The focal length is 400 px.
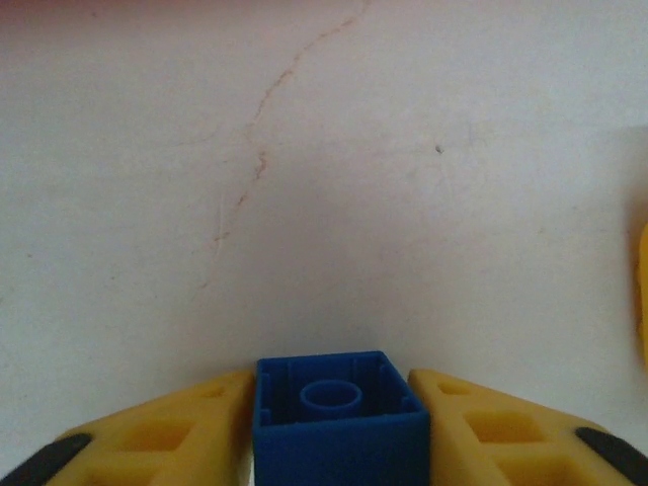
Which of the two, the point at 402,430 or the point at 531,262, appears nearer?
the point at 402,430

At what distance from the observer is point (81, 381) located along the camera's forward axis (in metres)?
0.092

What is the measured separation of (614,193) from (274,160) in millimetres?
91

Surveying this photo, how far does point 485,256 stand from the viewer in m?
0.103

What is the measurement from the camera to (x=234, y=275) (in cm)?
9.4

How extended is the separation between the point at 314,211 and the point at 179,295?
0.037 meters

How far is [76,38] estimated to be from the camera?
0.278ft

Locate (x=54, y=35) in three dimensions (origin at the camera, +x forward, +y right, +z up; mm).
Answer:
(84, -58, 44)

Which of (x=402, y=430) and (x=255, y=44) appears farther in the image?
(x=255, y=44)

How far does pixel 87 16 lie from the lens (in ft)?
0.278

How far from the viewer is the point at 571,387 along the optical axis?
0.361 feet

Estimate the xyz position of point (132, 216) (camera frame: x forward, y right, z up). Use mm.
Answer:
(90, -44, 6)

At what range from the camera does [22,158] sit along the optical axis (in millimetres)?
86

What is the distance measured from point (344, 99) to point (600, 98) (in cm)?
6.8

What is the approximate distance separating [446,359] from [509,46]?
81 mm

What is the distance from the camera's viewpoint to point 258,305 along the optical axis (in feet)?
0.314

